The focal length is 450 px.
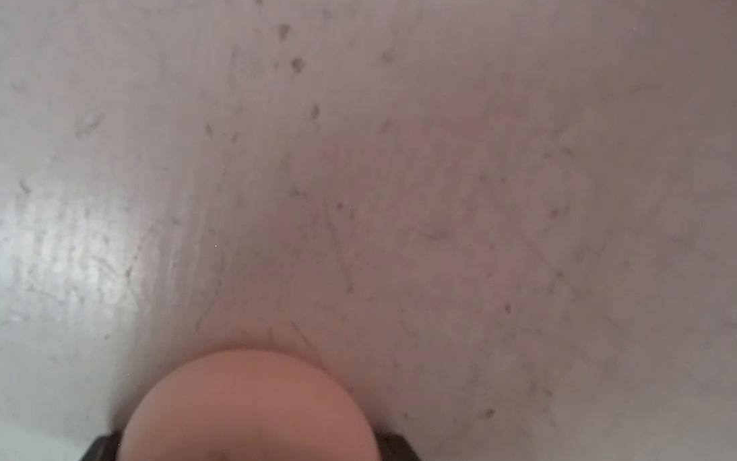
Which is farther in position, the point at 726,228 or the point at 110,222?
the point at 726,228

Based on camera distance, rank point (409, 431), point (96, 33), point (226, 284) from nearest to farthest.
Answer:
point (96, 33)
point (226, 284)
point (409, 431)

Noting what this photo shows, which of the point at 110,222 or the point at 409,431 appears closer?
the point at 110,222

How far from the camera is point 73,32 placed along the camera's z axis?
0.059 metres

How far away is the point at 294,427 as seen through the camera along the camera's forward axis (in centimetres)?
7.7

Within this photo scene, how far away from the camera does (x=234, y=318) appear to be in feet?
0.274

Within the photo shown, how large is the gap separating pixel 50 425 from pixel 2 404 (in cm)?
1.1

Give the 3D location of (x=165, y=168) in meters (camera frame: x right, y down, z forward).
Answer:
(-0.034, -0.010, 0.070)

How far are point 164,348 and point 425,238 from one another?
5.3cm

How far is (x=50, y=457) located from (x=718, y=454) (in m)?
0.141

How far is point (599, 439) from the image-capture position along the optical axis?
10.9 cm

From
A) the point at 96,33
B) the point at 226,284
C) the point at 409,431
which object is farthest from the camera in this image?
the point at 409,431

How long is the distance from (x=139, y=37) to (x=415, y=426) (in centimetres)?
8.7

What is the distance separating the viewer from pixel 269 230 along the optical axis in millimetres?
78

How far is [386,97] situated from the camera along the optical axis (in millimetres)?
73

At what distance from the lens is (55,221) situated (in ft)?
0.228

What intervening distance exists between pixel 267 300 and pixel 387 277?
2.2 centimetres

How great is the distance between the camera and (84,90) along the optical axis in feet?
0.205

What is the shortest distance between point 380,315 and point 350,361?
11 mm

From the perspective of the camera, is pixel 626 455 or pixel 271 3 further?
pixel 626 455

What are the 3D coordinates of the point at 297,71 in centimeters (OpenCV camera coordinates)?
(-1.1, -2.3, 6.9)

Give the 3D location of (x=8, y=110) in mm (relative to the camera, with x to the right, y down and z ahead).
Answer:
(-57, -18, 61)

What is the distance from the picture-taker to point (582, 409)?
10.5 centimetres
